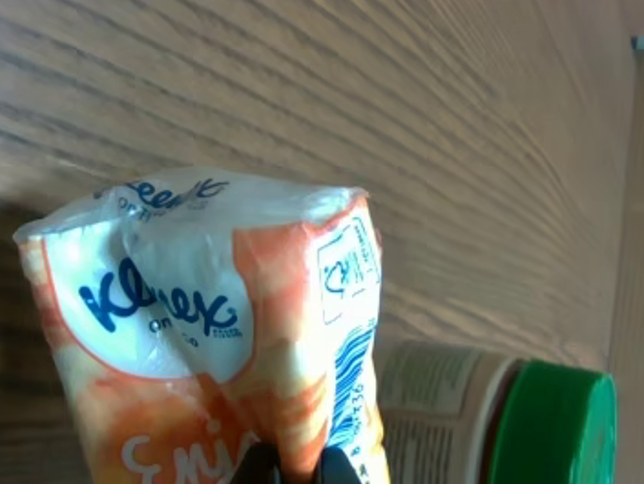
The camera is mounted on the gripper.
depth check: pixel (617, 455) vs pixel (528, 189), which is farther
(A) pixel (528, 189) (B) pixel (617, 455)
B
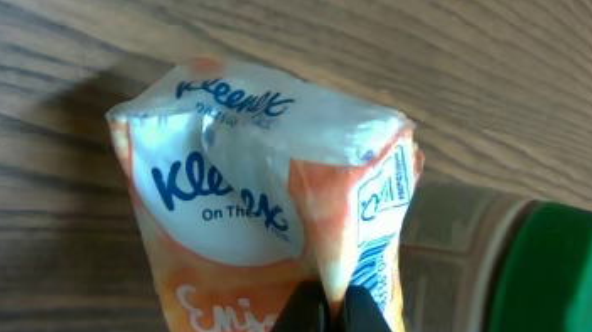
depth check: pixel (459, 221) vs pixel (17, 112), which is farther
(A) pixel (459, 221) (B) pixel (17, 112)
A
